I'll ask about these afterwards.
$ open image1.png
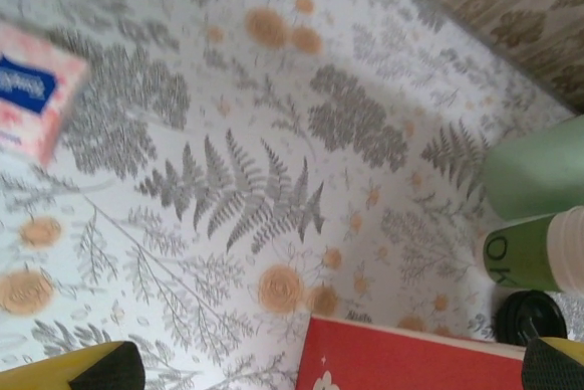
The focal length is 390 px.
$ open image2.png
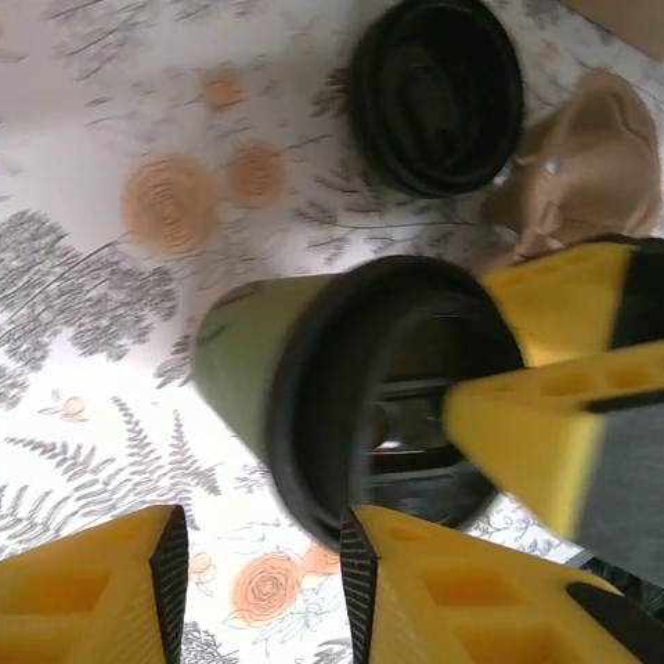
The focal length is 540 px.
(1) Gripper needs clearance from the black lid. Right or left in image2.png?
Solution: left
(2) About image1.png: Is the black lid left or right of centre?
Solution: right
